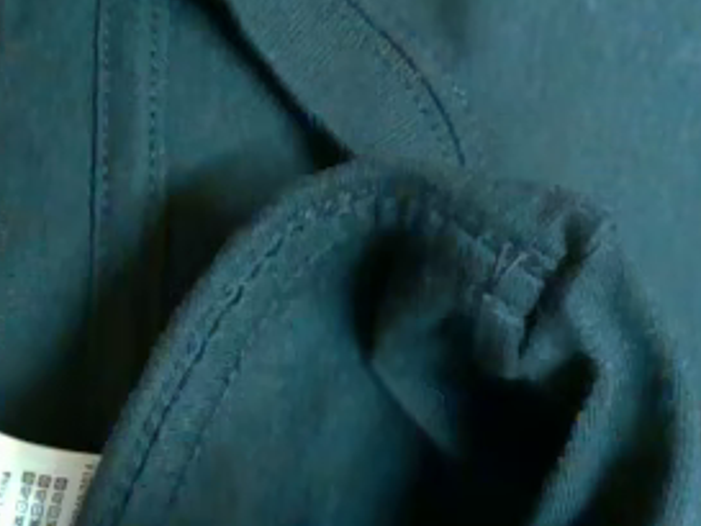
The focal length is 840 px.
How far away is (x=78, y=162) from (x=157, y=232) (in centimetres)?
1.6

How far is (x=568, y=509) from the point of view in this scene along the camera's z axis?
0.341ft

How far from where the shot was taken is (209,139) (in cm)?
14.5

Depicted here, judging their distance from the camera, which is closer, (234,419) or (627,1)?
(234,419)

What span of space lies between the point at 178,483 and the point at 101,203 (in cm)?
5.3

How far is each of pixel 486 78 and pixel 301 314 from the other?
0.069 metres

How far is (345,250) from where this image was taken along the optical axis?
11.3 cm

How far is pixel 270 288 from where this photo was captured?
10.9 centimetres

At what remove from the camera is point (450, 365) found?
122 mm

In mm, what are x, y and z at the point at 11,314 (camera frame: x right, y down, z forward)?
(-54, 9, 138)

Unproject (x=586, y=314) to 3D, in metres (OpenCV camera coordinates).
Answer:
(0.029, 0.006, 0.101)

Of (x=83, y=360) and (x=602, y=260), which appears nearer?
(x=602, y=260)

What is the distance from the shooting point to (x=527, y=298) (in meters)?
0.104

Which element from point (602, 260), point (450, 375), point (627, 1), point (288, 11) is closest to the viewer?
point (602, 260)

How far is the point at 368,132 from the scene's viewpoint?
146 mm

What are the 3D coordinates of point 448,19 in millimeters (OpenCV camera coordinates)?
(18, -45, 156)

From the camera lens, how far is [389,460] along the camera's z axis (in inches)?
5.41

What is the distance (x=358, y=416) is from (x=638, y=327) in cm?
4.9

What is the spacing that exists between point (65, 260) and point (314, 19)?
0.187ft

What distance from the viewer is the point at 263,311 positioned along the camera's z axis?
109 millimetres

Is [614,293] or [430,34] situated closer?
[614,293]

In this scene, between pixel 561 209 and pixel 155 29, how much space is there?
76mm

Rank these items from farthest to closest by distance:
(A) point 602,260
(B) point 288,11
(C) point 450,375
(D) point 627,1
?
1. (D) point 627,1
2. (B) point 288,11
3. (C) point 450,375
4. (A) point 602,260
